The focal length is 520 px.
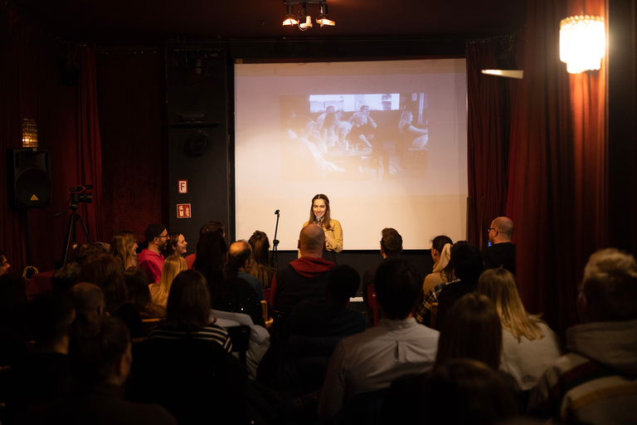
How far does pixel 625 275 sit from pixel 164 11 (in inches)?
224

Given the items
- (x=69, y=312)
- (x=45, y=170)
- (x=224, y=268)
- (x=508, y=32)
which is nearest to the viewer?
(x=69, y=312)

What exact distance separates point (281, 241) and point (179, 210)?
4.65ft

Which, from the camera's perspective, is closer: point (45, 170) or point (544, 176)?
point (544, 176)

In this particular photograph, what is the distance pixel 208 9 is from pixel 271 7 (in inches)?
28.1

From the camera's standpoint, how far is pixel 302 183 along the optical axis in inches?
277

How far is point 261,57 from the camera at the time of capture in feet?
22.8

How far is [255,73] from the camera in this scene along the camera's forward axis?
7035 millimetres

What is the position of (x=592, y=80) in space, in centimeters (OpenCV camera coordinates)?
(133, -64, 254)

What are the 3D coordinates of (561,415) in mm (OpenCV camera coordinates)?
(708, 592, 1531)

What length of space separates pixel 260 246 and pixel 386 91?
3.57m

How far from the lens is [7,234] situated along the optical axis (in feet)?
17.7

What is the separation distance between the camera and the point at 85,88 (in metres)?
6.94

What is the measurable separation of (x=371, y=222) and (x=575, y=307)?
4.37m

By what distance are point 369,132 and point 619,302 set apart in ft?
18.1

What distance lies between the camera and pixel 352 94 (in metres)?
6.97

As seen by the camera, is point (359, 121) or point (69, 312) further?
point (359, 121)

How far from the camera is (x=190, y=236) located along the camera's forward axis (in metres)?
6.96

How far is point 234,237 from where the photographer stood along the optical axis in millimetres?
7113

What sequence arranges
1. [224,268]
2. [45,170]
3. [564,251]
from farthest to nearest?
[45,170] > [224,268] > [564,251]

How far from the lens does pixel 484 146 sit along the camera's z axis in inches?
268

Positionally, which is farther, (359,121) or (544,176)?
(359,121)

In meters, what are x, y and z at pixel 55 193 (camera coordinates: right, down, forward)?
(-3.23, -0.23, 6.45)
